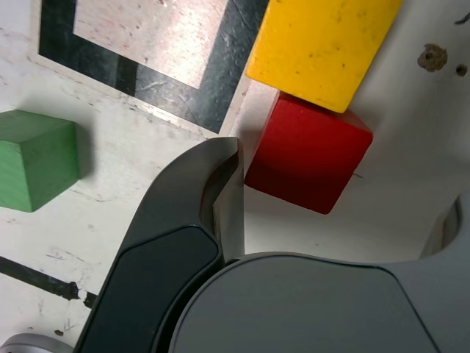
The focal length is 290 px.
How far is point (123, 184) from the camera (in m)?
0.182
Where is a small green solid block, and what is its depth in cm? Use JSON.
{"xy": [33, 157], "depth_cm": 14.5}
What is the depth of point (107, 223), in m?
0.198
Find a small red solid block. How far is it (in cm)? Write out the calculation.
Position in the image: (308, 157)
Edge pixels: (288, 200), (328, 111)
Span in the image = sqrt((328 - 288)^2 + (200 - 111)^2) = 98 px
Actual span ≈ 3.8 cm
Depth = focal length * actual span / span in the image = 290 * 3.8 / 98 = 11.2 cm
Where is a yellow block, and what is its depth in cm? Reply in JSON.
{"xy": [323, 44], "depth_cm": 9.7}
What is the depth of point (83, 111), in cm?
16.4
